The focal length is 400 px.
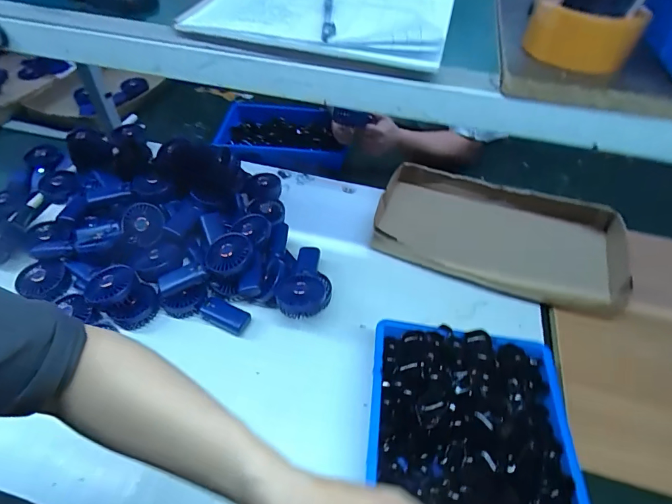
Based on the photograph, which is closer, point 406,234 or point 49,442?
point 49,442

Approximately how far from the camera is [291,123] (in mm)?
1308

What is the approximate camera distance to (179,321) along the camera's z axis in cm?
76.9

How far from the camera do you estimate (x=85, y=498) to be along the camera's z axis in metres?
0.567

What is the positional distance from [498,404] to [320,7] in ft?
1.935

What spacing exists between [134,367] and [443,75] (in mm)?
395

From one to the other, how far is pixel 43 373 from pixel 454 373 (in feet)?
1.706

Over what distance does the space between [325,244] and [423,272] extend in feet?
0.763

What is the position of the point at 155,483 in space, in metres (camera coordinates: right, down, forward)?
(-0.268, 0.344, 0.594)

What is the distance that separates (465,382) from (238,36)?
0.553 meters

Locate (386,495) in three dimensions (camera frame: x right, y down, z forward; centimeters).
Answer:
(3.4, 16.5, 27.3)

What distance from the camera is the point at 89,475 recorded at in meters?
0.588

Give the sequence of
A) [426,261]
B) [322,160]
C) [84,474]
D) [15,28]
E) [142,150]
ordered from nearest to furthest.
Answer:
[15,28] → [84,474] → [426,261] → [142,150] → [322,160]

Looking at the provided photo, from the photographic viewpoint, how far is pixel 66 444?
0.610m

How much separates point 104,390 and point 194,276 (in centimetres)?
43.9

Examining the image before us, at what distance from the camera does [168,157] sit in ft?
3.104

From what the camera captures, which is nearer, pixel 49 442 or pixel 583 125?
pixel 583 125

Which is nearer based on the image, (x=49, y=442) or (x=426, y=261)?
(x=49, y=442)

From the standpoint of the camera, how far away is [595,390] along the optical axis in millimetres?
717

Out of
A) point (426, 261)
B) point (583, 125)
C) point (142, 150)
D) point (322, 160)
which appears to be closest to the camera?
point (583, 125)

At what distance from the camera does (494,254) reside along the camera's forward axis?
92.3 centimetres

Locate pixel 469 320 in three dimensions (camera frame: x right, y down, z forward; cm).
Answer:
(28.4, 14.6, 85.9)

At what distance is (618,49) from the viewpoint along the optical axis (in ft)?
1.392
